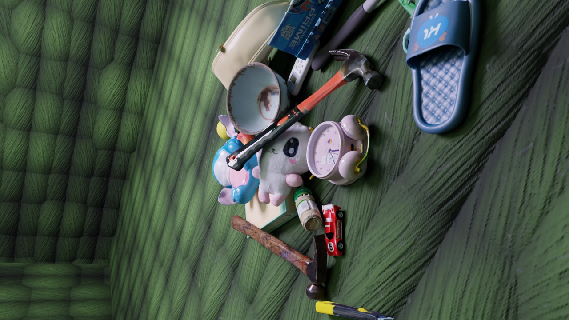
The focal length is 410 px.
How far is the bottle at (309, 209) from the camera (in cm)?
77.7
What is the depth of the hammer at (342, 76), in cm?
76.7
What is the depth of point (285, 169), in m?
0.779
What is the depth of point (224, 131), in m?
1.173
